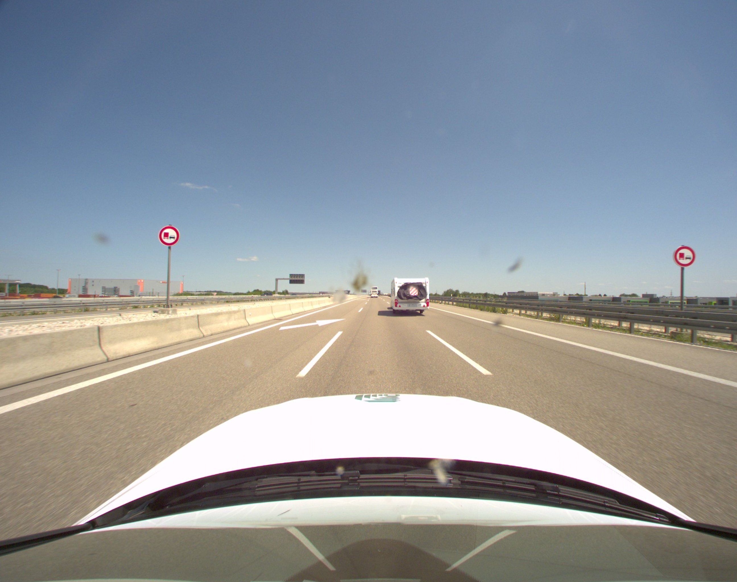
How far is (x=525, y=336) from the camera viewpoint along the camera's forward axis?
9406 mm

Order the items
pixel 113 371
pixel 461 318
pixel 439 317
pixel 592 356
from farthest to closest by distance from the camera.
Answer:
1. pixel 439 317
2. pixel 461 318
3. pixel 592 356
4. pixel 113 371

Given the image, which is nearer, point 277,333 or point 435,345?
point 435,345

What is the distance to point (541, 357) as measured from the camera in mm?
6334

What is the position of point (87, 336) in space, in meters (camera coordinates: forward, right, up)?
(6.10, -6.33, -1.02)

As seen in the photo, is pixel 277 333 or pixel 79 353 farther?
pixel 277 333

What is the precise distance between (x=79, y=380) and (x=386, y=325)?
9.83 meters

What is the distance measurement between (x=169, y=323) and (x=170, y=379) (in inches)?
177

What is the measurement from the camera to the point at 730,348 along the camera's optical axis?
736cm

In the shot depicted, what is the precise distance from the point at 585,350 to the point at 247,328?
486 inches

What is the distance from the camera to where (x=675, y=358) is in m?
6.14

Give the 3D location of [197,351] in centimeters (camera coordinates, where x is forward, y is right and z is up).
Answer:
(734, -469, -165)

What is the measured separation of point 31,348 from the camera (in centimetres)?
509

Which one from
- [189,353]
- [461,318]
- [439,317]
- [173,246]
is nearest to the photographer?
[189,353]

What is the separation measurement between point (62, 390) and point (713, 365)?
1201 cm

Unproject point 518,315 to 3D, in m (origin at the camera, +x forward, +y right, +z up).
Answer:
(19.15, 10.04, -1.77)

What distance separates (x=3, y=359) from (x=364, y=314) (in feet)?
53.7

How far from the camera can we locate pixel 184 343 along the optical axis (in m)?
8.73

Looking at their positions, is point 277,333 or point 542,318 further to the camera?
point 542,318

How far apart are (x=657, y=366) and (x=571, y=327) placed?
6.66m

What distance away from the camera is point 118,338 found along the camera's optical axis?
683 centimetres

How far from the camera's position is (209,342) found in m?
8.73

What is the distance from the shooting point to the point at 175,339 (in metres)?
8.54
